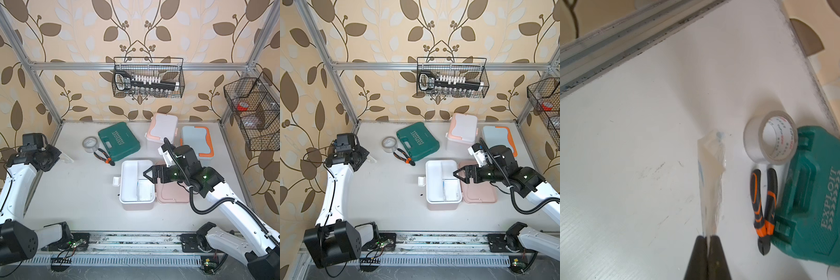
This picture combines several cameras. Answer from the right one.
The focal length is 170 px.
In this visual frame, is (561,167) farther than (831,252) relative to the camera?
No

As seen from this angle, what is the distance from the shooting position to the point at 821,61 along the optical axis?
0.425 metres

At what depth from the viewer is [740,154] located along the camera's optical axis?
1.100ft

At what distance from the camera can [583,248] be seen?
23.8 cm

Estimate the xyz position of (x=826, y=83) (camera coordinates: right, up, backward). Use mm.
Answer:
(330, 138, -441)

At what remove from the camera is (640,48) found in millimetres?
289

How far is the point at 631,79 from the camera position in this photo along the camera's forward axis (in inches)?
10.81

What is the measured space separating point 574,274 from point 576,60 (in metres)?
0.278

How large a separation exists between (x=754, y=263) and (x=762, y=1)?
20.14 inches

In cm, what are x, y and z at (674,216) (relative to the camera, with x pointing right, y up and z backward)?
(-4.0, -11.7, -28.3)

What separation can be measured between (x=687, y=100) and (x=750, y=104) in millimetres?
134

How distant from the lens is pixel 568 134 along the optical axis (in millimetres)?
242

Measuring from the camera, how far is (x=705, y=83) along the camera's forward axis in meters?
0.318

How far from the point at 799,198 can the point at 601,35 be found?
448 mm

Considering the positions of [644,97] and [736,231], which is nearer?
[644,97]

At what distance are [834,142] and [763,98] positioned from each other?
0.570 ft

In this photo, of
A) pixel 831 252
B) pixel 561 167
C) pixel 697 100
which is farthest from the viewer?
pixel 831 252

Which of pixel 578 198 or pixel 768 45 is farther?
pixel 768 45

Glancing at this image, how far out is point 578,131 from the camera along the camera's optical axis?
0.808 feet

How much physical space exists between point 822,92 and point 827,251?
1.141ft

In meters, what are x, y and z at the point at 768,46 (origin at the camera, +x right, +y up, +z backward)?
(0.149, 0.190, -0.376)

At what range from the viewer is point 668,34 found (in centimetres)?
30.4

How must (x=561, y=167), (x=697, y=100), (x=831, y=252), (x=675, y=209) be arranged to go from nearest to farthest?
(x=561, y=167) → (x=675, y=209) → (x=697, y=100) → (x=831, y=252)
